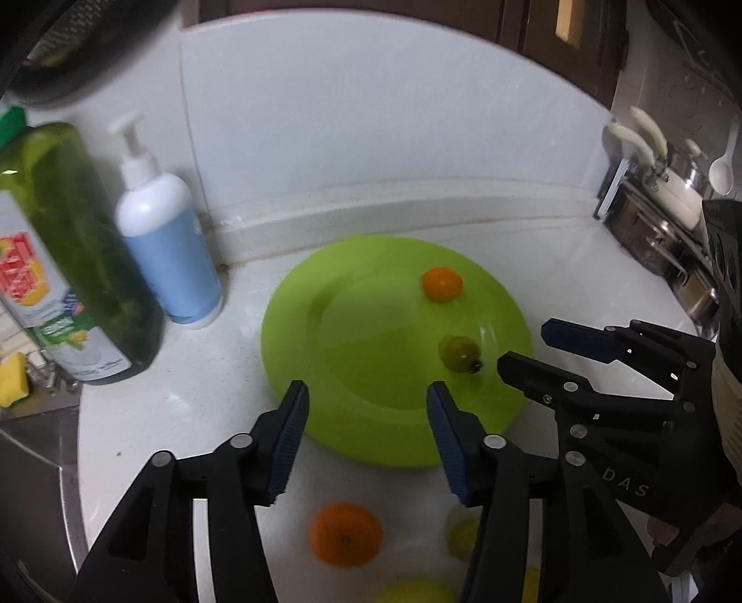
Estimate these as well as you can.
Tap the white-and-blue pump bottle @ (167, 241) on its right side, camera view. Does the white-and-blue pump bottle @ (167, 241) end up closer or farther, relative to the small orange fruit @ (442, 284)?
Farther.
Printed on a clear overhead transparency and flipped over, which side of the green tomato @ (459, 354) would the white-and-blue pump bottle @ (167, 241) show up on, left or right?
Right.
